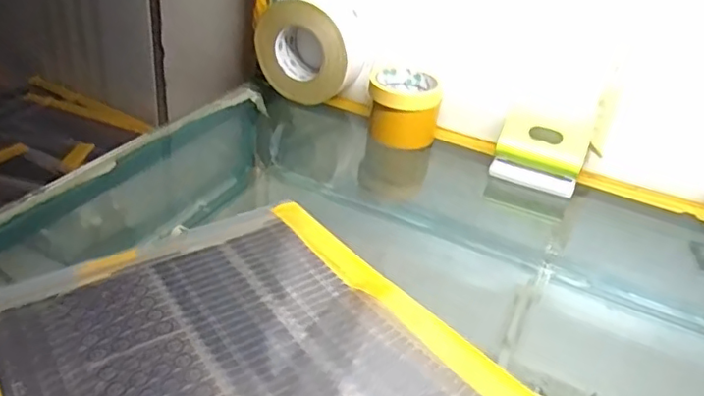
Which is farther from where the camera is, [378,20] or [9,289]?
[378,20]

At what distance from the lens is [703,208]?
0.716 m

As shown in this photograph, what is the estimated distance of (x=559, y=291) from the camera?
857 millimetres

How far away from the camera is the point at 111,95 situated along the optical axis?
4.237ft

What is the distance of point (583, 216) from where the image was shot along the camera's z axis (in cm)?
83.4

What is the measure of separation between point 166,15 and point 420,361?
838 mm

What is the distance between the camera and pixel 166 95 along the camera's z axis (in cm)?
110.9

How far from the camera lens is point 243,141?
3.217 feet

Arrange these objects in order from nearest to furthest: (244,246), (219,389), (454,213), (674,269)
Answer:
(219,389)
(244,246)
(674,269)
(454,213)

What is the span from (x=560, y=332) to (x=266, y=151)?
0.528 meters

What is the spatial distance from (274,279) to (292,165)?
50.5 centimetres

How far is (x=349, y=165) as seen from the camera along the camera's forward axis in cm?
93.5

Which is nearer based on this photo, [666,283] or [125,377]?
[125,377]

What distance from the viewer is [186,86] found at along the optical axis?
109.5 cm

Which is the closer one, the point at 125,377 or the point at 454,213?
the point at 125,377

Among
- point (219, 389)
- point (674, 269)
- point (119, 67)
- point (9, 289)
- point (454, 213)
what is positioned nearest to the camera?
point (219, 389)

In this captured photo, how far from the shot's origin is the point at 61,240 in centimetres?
72.8

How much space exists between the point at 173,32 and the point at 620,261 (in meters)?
0.822

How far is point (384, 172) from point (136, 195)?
0.364m

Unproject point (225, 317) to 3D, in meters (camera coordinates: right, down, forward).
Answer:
(-0.104, 0.098, 0.483)

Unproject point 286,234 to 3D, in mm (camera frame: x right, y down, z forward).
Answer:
(-65, 36, 583)

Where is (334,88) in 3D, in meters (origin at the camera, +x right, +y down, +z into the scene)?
(-0.024, -0.149, 0.808)

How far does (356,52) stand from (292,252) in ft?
1.239
